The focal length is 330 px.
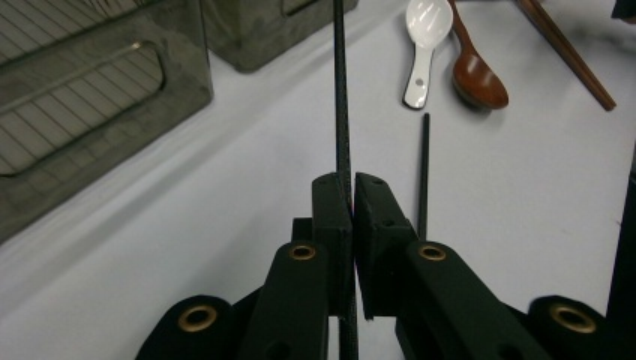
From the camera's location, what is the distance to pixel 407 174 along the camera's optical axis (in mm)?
211

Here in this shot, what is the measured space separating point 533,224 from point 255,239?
0.17 meters

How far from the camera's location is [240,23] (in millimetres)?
203

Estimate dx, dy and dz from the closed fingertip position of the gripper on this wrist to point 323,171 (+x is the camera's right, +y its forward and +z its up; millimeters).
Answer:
(-6, 89, 13)

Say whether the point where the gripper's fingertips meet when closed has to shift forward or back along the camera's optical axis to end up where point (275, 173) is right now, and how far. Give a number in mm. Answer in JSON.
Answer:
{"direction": "forward", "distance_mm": 83}

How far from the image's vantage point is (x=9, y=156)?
171 mm

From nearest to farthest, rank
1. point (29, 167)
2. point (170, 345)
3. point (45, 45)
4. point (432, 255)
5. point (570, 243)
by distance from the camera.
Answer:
1. point (170, 345)
2. point (432, 255)
3. point (45, 45)
4. point (29, 167)
5. point (570, 243)

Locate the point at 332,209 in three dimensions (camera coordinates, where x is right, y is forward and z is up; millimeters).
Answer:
(4, 85, -8)

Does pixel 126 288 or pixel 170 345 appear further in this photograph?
pixel 126 288

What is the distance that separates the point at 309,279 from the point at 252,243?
114mm

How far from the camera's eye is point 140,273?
0.15m

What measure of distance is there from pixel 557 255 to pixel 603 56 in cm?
25.8

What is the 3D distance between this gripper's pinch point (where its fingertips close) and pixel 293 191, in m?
0.08

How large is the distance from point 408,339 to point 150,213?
149 mm

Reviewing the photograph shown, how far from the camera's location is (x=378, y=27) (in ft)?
0.96

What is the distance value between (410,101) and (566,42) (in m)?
0.20

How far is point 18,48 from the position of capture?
215mm

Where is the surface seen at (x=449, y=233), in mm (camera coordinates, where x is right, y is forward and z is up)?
(78, 193, -31)

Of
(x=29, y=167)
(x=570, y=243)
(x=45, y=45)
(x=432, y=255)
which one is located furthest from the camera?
(x=570, y=243)

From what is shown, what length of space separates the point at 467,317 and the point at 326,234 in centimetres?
3.5

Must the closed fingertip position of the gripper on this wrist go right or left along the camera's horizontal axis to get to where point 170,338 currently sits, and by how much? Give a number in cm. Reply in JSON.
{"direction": "left", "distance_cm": 3.3}

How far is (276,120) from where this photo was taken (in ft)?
0.71

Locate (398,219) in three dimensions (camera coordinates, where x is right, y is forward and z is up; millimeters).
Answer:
(20, 80, -10)

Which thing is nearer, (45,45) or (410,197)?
(45,45)

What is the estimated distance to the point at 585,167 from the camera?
0.24m

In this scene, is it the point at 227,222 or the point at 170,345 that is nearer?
the point at 170,345

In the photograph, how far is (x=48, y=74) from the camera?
123mm
